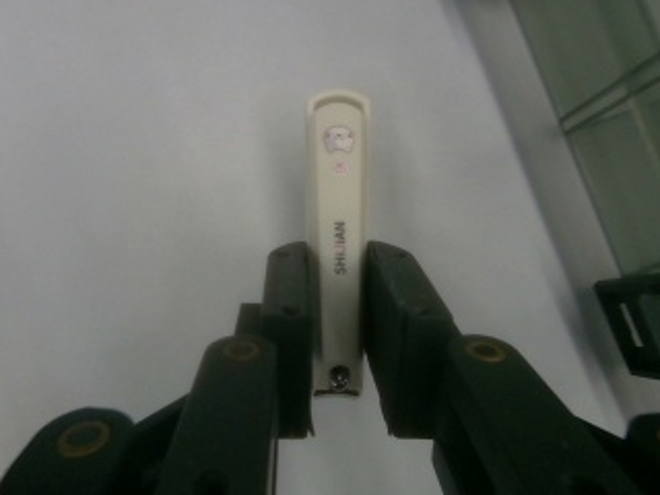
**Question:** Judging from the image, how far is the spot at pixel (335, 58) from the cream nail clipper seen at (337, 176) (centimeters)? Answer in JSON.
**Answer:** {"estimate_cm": 6.5}

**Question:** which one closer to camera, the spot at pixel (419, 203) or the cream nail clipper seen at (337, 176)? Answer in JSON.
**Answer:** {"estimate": "cream nail clipper seen at (337, 176)"}

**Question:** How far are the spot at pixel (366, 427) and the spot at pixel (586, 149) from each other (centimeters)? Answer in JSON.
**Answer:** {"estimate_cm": 9.9}

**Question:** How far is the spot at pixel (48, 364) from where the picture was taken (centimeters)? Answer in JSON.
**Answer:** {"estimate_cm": 12.3}

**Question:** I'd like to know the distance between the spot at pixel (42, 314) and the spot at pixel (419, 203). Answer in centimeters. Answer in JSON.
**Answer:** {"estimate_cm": 11.5}

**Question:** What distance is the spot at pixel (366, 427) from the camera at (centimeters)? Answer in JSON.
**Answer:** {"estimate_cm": 12.9}

